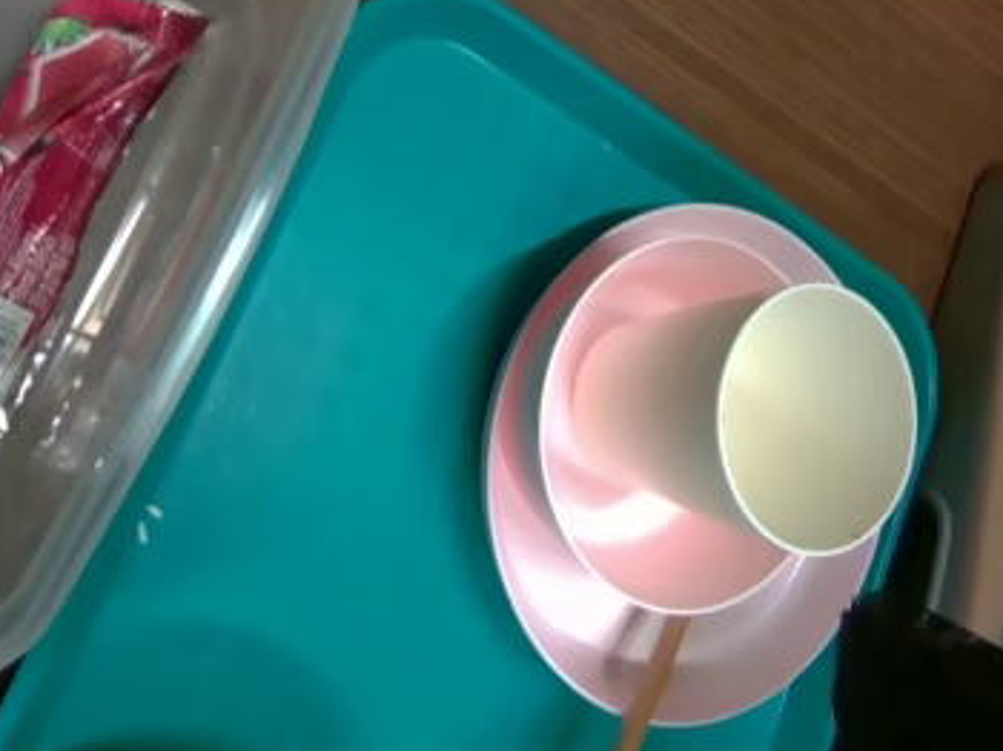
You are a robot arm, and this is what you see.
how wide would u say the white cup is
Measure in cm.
About 6.9 centimeters.
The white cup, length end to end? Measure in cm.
About 9.7 centimeters.
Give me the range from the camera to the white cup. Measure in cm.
About 25.1 centimeters.
